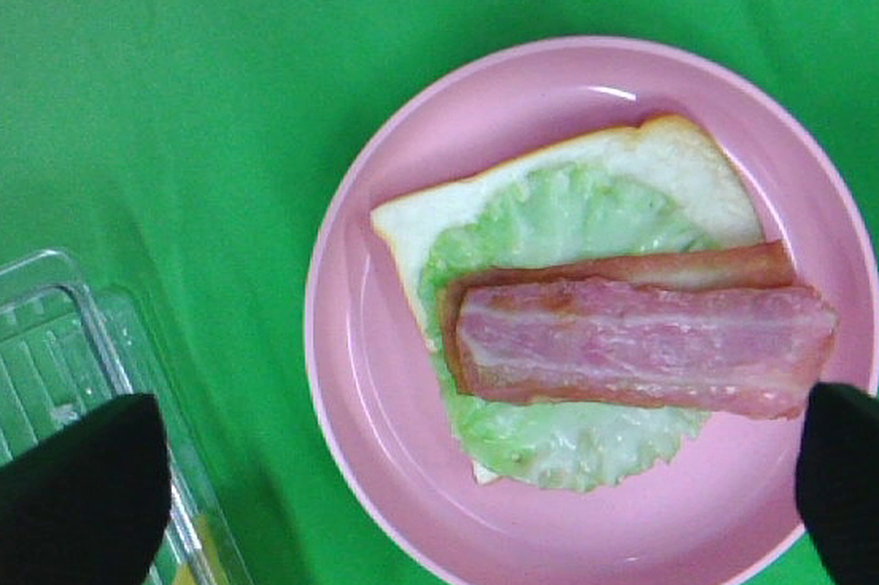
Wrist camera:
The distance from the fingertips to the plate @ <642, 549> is 21.2 centimetres.
